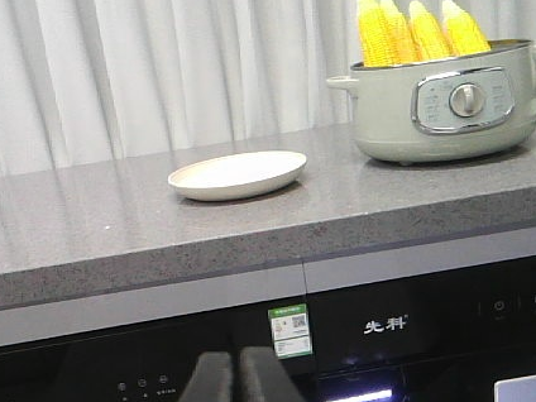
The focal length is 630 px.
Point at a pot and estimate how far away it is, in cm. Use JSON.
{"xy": [451, 109], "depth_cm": 77.1}
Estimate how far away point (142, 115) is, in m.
1.28
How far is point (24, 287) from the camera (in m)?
0.69
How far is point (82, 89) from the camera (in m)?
1.26
